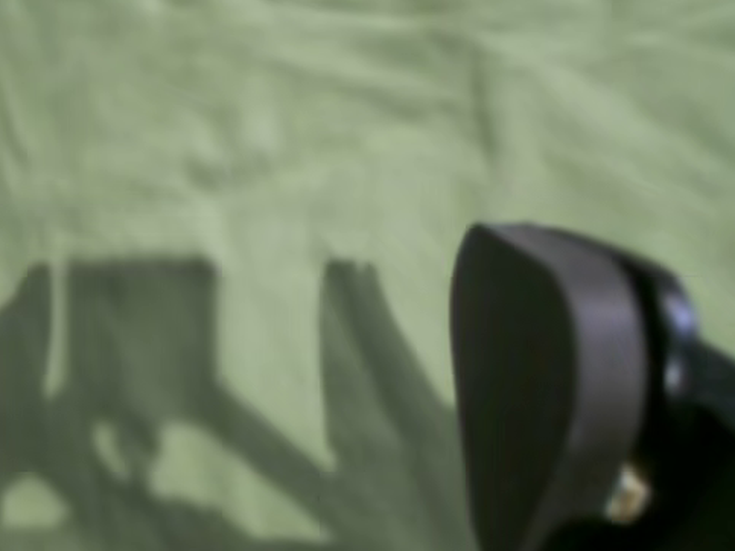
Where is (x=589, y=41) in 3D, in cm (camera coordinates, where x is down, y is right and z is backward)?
(-5.7, 5.3, -22.0)

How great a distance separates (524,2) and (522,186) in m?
0.047

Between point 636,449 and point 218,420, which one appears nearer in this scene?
point 636,449

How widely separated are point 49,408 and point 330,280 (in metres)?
0.080

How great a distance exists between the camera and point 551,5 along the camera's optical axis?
221mm

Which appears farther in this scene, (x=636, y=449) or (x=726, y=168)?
(x=726, y=168)

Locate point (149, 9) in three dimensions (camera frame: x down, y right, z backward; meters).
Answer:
(-0.072, -0.060, -0.225)

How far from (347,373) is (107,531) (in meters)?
0.073

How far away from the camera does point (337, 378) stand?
0.203 m

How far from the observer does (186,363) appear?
20.5 cm

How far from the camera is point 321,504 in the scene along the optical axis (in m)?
0.197

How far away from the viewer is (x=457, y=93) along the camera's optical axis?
0.715ft

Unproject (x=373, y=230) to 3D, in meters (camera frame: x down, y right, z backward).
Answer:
(-0.011, 0.000, -0.212)

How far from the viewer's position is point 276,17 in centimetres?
22.4

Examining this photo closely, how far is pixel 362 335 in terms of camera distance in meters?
0.205

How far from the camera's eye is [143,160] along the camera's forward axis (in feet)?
0.711

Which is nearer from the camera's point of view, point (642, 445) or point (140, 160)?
point (642, 445)

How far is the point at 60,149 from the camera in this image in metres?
0.217

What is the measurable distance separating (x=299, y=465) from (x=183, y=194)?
76 mm

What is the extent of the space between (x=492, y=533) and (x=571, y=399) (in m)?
0.023
